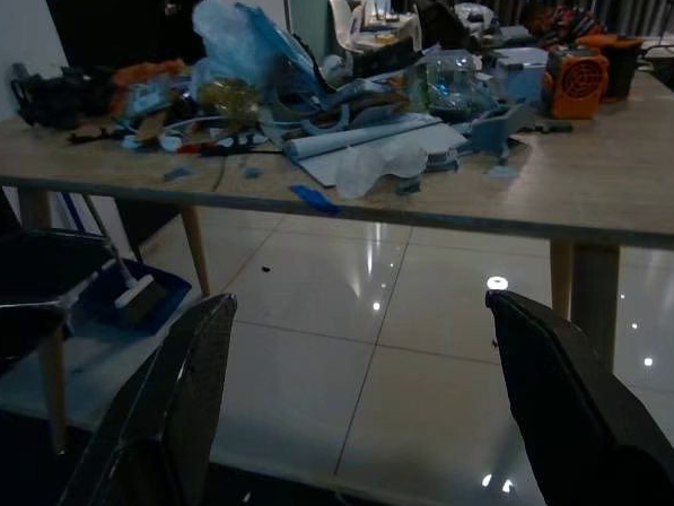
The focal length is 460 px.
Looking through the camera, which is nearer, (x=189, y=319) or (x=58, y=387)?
(x=189, y=319)

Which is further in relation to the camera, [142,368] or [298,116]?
[298,116]

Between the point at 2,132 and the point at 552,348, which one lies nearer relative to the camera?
the point at 552,348

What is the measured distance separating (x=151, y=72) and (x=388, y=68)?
1.468 ft

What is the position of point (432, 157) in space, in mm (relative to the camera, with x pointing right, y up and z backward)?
(104, 104, -500)

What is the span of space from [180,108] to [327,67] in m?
0.232

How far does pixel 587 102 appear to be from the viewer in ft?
2.010

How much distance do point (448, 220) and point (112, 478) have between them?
399 millimetres

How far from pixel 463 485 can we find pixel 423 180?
2.287 ft

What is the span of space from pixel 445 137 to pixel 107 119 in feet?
2.034

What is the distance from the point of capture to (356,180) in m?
0.458

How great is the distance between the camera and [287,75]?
0.667m

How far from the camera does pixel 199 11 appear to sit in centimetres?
65.3

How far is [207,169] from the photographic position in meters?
0.565

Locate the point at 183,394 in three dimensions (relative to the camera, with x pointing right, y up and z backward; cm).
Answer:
(-2.6, -2.3, -7.6)

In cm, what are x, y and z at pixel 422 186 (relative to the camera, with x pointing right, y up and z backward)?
(8.9, 6.9, -47.7)

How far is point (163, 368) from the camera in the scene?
0.079 meters

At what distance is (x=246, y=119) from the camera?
25.47 inches

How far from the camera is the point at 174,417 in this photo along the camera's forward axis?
0.072m

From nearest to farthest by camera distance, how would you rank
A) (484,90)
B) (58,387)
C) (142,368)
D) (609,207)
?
(142,368), (609,207), (484,90), (58,387)

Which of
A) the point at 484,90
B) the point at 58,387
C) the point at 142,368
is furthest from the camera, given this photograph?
the point at 58,387

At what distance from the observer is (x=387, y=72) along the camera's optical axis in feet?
2.044

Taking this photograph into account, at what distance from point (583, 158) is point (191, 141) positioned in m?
0.499
